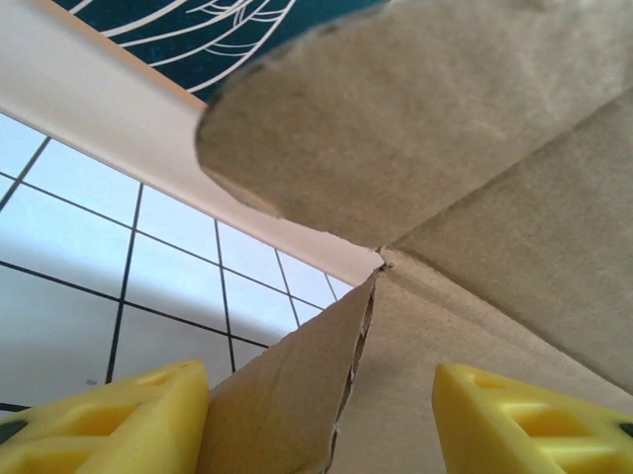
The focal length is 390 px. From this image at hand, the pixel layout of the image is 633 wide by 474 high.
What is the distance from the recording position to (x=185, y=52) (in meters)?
0.431

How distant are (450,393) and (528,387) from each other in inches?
0.61

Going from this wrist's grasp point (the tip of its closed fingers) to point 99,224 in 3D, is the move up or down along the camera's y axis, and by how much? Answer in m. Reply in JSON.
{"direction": "up", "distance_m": 0.047}

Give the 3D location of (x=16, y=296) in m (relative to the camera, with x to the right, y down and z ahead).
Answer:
(-0.193, 0.037, 0.250)

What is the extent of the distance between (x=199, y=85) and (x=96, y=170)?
15.0 cm

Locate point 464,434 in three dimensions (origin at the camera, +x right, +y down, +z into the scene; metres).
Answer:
(0.030, 0.039, 0.078)

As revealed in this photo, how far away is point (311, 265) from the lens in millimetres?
612

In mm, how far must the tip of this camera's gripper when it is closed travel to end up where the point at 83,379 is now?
211

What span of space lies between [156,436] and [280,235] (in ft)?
1.741

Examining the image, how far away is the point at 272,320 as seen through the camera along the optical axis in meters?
0.426

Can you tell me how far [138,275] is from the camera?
13.41 inches

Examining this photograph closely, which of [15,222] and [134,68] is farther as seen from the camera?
[134,68]

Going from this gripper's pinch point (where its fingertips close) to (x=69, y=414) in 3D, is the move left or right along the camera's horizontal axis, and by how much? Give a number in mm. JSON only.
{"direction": "left", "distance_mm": 44}

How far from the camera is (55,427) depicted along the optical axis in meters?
0.064

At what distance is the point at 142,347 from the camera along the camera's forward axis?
287mm

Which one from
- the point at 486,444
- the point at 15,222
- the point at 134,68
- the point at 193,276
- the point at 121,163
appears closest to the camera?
the point at 486,444

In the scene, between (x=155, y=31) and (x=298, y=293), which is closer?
(x=155, y=31)

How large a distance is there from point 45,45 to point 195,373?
45.4cm

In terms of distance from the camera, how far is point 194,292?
0.373 meters

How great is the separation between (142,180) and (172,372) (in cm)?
43.2

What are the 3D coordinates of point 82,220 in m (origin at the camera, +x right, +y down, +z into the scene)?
(-0.206, -0.016, 0.344)

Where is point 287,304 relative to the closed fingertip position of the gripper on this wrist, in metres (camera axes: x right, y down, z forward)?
(-0.034, 0.045, 0.379)

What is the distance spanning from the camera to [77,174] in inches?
15.31

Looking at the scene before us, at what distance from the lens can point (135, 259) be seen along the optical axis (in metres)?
0.352

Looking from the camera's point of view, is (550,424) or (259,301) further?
(259,301)

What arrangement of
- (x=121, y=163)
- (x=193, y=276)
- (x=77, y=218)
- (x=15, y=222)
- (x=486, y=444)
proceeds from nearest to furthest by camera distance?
(x=486, y=444) < (x=15, y=222) < (x=77, y=218) < (x=193, y=276) < (x=121, y=163)

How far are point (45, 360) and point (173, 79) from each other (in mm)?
331
